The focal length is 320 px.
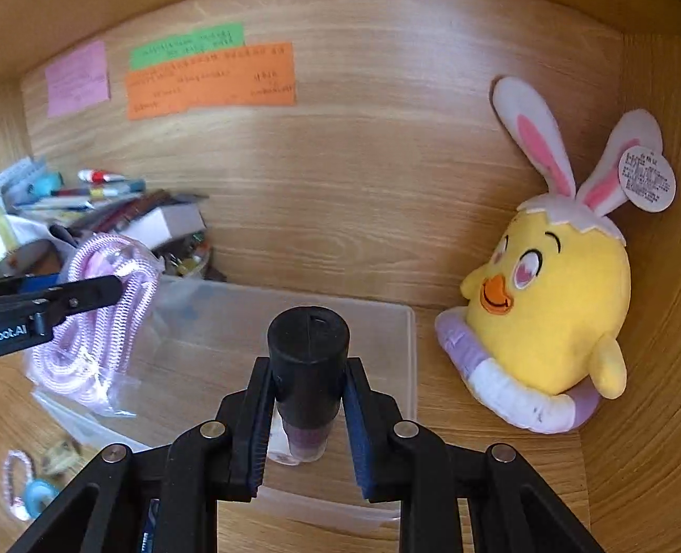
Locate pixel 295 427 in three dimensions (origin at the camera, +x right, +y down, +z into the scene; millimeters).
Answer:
(-17, 60, 118)

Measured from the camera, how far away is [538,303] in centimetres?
18.6

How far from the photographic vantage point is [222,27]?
8.98 inches

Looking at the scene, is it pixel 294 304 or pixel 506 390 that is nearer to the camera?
pixel 506 390

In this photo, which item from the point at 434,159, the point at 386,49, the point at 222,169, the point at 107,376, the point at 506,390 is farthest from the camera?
the point at 222,169

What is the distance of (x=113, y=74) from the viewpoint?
0.847 ft

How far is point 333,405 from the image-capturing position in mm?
113

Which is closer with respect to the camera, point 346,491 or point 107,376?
point 107,376

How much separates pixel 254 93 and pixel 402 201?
178mm

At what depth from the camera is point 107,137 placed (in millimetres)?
310

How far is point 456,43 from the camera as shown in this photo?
21.3 cm

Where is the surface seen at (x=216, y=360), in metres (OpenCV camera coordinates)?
(-0.112, 0.076, 0.273)

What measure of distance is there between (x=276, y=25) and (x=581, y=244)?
30.1 centimetres

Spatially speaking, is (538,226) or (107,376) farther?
(538,226)

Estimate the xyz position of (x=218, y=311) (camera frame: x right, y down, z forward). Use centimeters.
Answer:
(-11.0, 3.2, 27.8)

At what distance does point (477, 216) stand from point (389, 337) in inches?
5.91

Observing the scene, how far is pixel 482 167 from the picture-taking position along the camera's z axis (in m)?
0.27

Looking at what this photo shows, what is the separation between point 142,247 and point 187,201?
0.16 m

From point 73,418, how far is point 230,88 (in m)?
0.31

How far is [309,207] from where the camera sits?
1.082 feet

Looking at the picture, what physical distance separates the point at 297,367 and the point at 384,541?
0.17 metres

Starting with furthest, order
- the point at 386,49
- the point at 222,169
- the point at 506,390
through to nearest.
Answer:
the point at 222,169 > the point at 386,49 > the point at 506,390

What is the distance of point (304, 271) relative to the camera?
37.1cm
